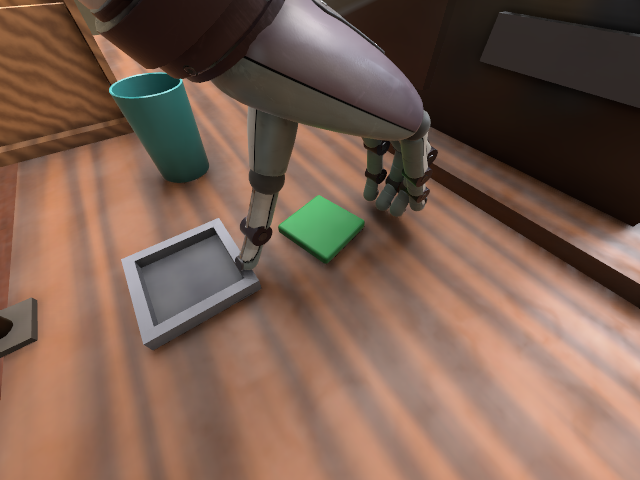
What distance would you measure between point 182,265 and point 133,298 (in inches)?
1.60

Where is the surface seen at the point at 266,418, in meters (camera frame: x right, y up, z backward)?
(-0.031, -0.102, -0.146)

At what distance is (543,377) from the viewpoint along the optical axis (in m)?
0.16

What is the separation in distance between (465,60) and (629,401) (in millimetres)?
303

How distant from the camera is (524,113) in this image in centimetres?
24.2

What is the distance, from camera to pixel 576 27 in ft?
0.61

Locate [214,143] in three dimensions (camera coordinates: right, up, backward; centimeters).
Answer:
(-13.9, 12.7, -33.6)

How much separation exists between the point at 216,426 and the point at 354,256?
147 millimetres

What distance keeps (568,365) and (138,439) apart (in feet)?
0.86

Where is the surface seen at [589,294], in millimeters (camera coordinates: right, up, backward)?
(208, -42, -197)

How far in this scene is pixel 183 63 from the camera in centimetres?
7.3

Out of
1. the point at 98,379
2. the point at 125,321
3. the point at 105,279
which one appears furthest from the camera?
the point at 105,279

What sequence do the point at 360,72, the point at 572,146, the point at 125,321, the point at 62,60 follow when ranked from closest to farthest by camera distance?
the point at 360,72 → the point at 125,321 → the point at 572,146 → the point at 62,60

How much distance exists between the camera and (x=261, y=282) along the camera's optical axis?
203 millimetres

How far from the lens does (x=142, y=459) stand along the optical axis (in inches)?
5.29

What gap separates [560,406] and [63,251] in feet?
1.25

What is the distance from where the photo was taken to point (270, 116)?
0.427 ft

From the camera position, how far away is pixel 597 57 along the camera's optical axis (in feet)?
0.61

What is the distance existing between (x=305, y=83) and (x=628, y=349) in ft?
0.85

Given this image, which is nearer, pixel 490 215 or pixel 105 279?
pixel 105 279

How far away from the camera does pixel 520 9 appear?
21.3cm

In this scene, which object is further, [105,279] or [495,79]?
[495,79]

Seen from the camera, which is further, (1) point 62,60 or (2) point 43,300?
(1) point 62,60
